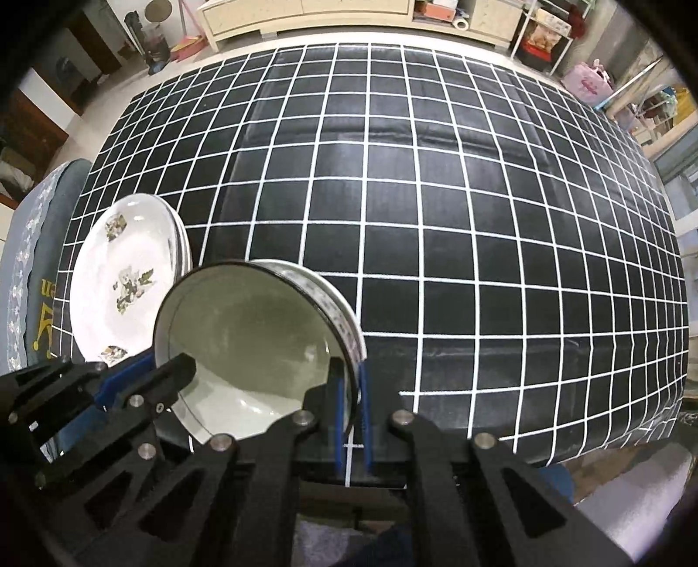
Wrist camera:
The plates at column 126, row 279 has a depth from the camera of 8.6 inches.
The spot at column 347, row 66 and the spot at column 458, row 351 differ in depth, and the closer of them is the spot at column 458, row 351.
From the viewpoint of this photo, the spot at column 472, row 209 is 9.1 inches away.
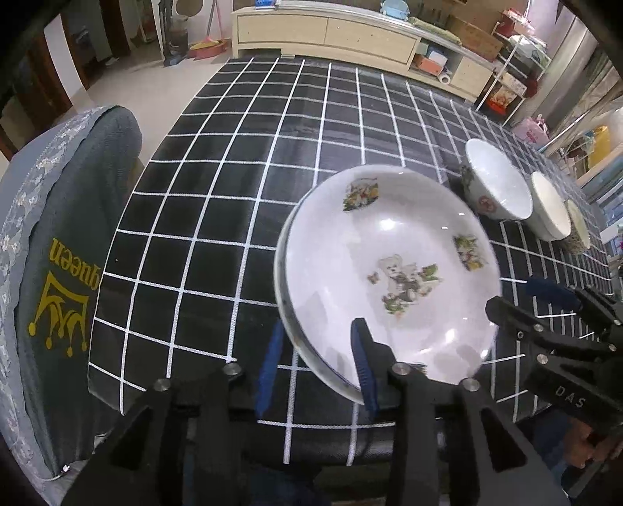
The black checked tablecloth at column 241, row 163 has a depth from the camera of 9.1 inches.
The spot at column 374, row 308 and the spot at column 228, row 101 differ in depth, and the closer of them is the spot at column 374, row 308.
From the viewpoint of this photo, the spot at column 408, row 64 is 43.1 inches away.
